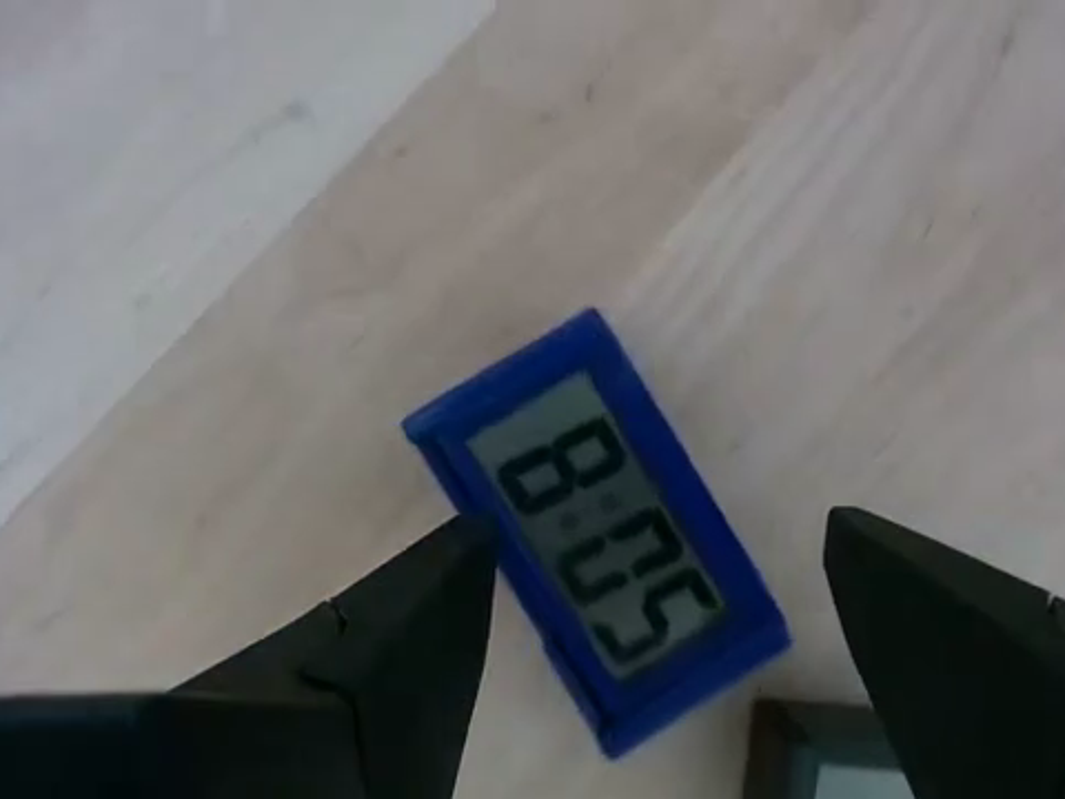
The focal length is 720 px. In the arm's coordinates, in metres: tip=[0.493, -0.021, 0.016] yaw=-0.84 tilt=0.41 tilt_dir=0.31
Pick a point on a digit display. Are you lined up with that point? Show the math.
Digit display: pixel (600, 527)
Where the gripper would land: (650, 530)
Error right in the picture ≈ -0.008 m
Error up in the picture ≈ 0.000 m
Picture right, in the arm's axes = (cos(yaw), sin(yaw)) = (cos(-0.84), sin(-0.84)) = (0.667, -0.745)
Picture up, in the arm's axes = (-sin(yaw), cos(yaw)) = (0.745, 0.667)
Move = error right * picture right + error up * picture up = -0.008 * (0.667, -0.745) + 0.000 * (0.745, 0.667) = (-0.005, 0.006) m
New position = tip + move = (0.493, -0.021) + (-0.005, 0.006) = (0.488, -0.015) m
Length of the move = sqrt((-0.005)^2 + 0.006^2) = 0.008 m
Lined up (within 0.02 m)? 0.008 < 0.02, so yes
